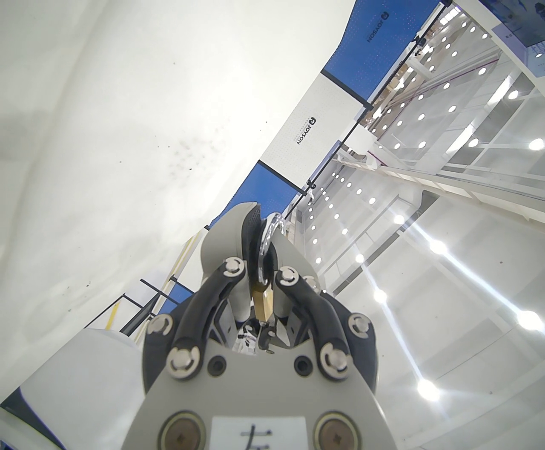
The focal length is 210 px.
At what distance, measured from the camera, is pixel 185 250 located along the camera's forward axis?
460.2 cm

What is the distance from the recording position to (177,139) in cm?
15.6

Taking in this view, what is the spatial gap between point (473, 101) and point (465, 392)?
10.17 meters

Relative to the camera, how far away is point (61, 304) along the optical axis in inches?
6.48

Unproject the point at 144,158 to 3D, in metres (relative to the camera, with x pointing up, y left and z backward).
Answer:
(0.046, 0.083, -0.136)

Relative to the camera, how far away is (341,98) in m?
2.69

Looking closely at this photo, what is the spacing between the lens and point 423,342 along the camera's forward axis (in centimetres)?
638.7

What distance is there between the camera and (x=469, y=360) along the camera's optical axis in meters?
5.04

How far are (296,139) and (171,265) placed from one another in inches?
137.21

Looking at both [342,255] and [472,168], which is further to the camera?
[342,255]

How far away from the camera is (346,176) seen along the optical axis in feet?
38.09

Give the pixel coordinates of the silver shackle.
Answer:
[269,237]

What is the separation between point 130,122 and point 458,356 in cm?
855.5

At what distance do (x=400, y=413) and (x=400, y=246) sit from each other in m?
5.88

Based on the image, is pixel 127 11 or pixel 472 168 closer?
pixel 127 11

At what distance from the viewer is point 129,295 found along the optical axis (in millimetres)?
2968

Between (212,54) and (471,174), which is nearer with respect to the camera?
(212,54)

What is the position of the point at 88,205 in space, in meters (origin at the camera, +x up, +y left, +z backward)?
(0.013, 0.109, -0.120)
